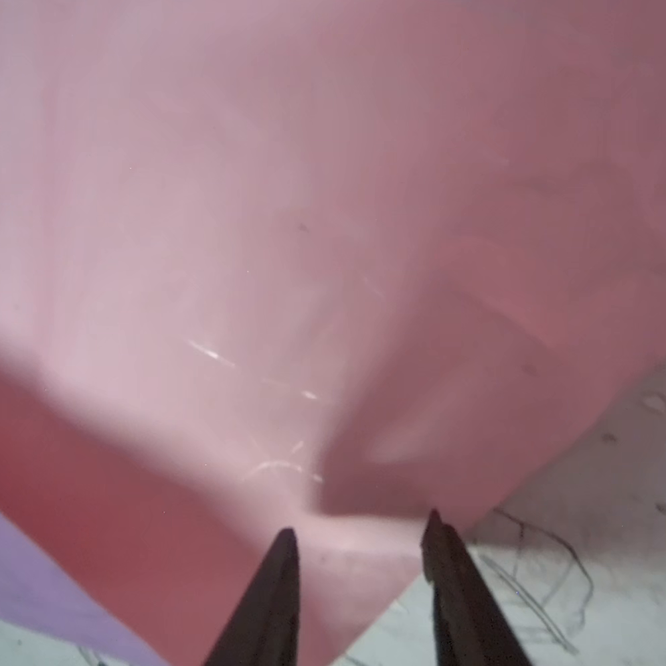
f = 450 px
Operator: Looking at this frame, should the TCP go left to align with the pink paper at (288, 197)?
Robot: Yes
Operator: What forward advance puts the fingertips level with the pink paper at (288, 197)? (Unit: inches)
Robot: About 0.6 in
